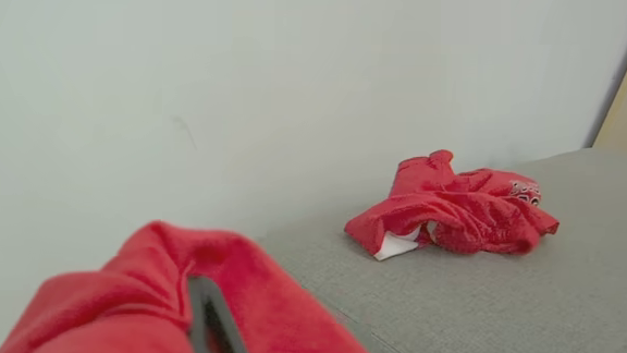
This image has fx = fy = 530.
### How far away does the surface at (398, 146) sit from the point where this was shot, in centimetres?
Around 104 centimetres

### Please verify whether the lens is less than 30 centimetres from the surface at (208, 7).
No

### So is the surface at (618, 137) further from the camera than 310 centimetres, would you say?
No

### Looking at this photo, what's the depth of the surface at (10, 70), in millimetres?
Around 474 millimetres

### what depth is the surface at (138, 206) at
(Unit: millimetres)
Around 649 millimetres

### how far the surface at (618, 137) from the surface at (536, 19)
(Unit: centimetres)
Around 61 centimetres

